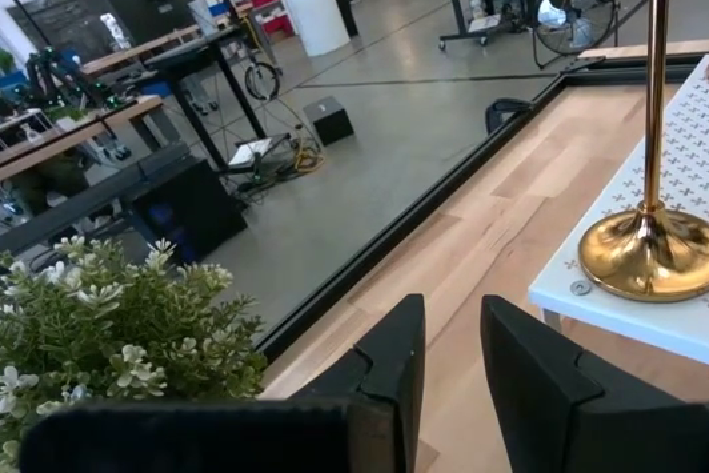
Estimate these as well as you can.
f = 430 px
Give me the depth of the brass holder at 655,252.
Close to 20.1 cm.
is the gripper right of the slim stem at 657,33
No.
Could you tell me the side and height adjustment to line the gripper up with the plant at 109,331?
18.5 cm to the left and 7.9 cm down should do it.
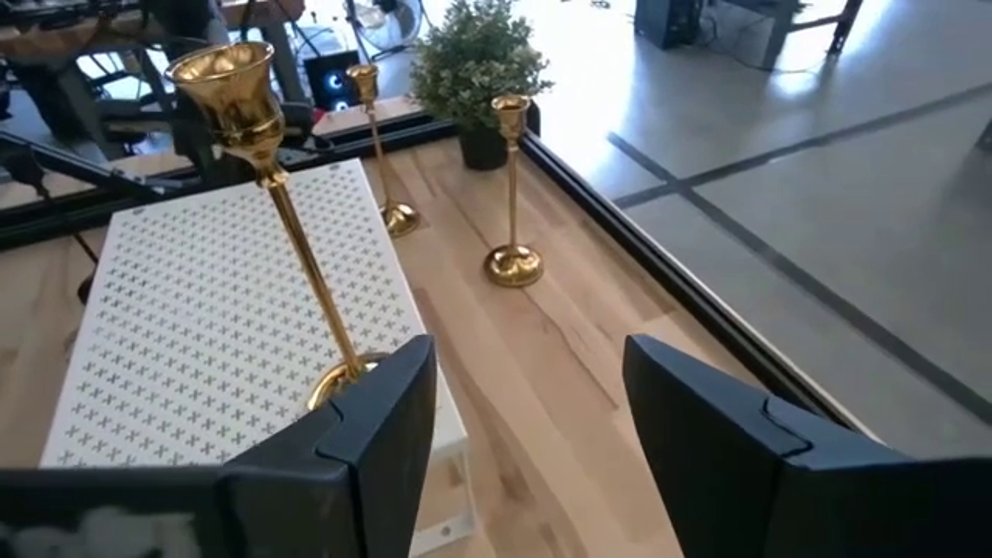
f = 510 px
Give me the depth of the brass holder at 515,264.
Close to 55.0 cm.
